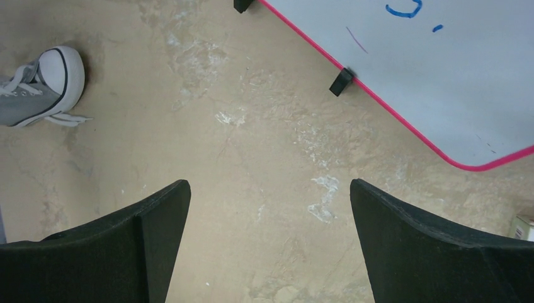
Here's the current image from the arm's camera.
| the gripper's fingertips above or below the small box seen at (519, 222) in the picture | above |
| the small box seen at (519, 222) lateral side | right |
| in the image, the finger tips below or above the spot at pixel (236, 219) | above |
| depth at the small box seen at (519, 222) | 0.251 metres |
